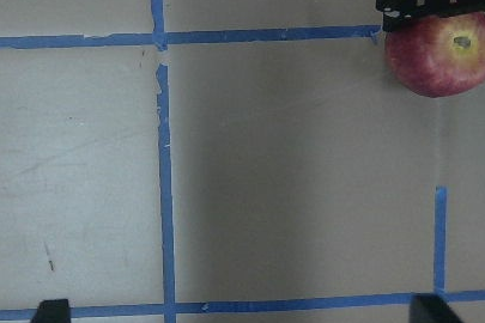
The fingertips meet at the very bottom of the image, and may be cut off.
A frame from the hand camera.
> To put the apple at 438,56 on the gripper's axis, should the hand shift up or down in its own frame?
Up
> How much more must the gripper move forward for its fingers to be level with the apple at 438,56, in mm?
253 millimeters
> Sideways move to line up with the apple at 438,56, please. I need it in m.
Right by 0.163 meters
